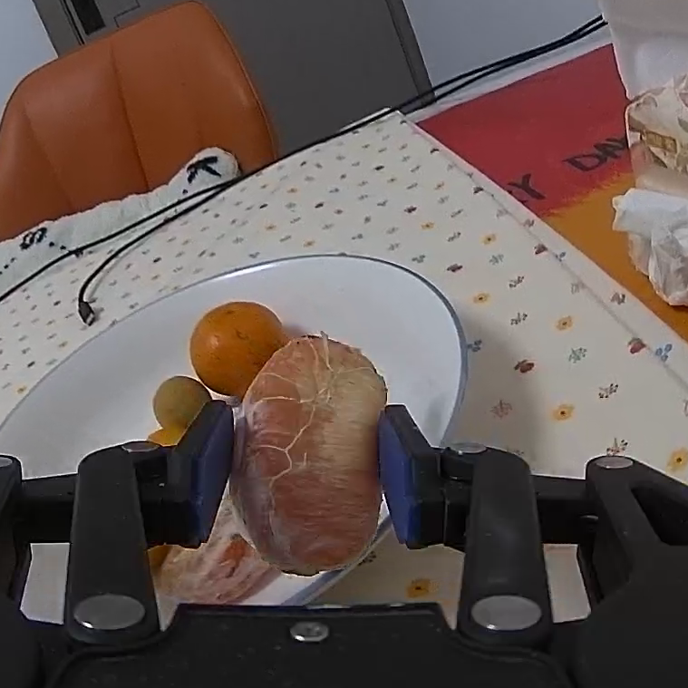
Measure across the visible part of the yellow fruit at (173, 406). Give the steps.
Real span ~ 2.4 cm
Edge pixels: (159, 425), (195, 379)
Span in the image = sqrt((195 - 159)**2 + (425 - 379)**2) = 58 px
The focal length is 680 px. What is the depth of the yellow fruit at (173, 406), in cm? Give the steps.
Distance from the camera = focal length * real span / span in the image = 680 * 2.4 / 58 = 28.1 cm
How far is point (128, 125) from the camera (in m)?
0.956
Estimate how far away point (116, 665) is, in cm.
4.9
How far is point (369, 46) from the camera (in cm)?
177.8
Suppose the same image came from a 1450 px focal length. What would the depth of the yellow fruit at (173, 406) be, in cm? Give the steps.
Distance from the camera = focal length * real span / span in the image = 1450 * 2.4 / 58 = 60.0 cm
